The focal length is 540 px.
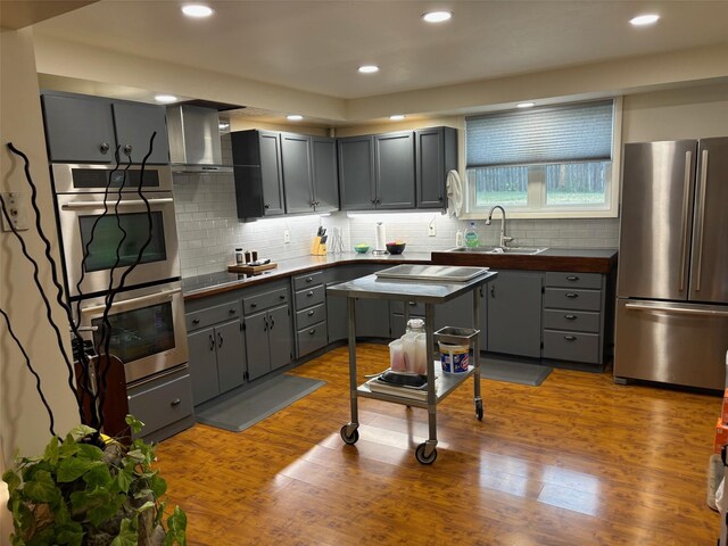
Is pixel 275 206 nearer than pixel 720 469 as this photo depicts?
No

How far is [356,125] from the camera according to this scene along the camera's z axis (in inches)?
226

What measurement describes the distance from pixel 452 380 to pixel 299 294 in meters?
1.83

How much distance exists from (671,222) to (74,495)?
12.5ft

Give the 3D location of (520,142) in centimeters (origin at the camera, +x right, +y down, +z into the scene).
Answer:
(144, -120, 493)

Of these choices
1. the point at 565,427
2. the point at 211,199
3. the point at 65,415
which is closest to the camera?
the point at 65,415

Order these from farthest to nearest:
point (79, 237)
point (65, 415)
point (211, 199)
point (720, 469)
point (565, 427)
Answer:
point (211, 199) > point (565, 427) > point (79, 237) > point (720, 469) > point (65, 415)

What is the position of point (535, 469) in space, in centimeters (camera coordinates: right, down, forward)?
(92, 106, 288)

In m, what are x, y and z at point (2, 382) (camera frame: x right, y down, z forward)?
(-1.08, 0.33, 1.60)

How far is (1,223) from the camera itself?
5.18 ft

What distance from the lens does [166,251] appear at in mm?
3332

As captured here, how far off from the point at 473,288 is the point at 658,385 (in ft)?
6.35

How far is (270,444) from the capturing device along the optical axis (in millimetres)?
3305

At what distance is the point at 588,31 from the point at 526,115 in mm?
1639

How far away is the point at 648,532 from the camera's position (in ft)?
7.64

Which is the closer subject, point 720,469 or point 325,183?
point 720,469

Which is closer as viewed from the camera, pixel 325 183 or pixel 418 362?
pixel 418 362

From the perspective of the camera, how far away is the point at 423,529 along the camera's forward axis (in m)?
2.42

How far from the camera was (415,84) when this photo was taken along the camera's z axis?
4.65 m

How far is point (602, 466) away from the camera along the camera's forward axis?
9.45 feet

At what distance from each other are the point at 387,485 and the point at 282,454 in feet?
2.32

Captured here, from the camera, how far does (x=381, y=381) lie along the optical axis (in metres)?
3.26

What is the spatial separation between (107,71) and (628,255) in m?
3.67
